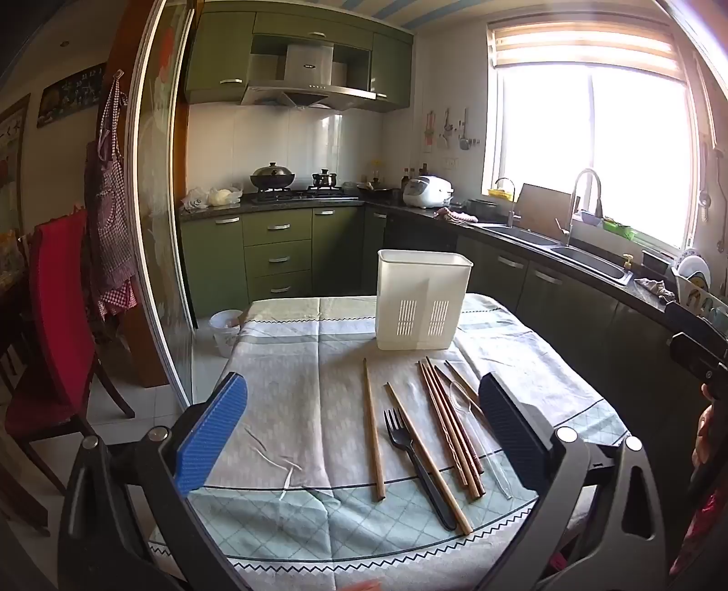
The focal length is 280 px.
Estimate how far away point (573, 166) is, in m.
1.14
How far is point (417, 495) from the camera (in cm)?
23.0
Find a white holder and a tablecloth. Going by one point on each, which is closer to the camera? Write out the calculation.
White holder: pixel (422, 305), depth: about 42.7 cm
Tablecloth: pixel (291, 391), depth: about 36.3 cm
Depths: 36.3 < 42.7
Closer: tablecloth
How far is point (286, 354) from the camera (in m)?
0.44
